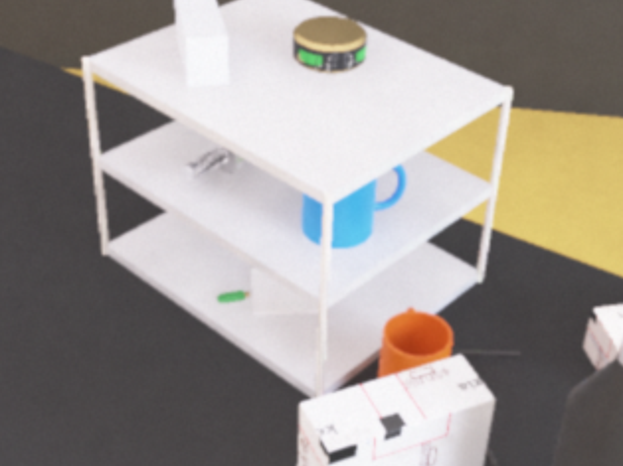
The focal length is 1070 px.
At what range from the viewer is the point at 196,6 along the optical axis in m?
1.189

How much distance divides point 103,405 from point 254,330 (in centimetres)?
18.9

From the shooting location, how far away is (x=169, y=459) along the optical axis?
1107mm

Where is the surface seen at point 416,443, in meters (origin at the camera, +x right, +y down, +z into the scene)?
(0.089, 0.178, 0.907)

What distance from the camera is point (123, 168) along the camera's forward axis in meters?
1.267

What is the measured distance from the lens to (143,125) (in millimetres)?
1620

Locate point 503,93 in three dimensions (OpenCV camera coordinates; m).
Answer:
(0.214, -0.156, 1.177)

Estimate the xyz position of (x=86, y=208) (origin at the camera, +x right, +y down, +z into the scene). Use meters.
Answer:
(-0.301, -0.034, 1.447)

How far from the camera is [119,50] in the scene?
122.3cm

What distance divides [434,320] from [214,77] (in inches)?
13.98

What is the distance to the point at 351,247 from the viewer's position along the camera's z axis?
1158mm

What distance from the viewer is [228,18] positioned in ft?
4.258

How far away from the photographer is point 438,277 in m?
1.330

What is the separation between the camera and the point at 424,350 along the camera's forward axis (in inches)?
46.50
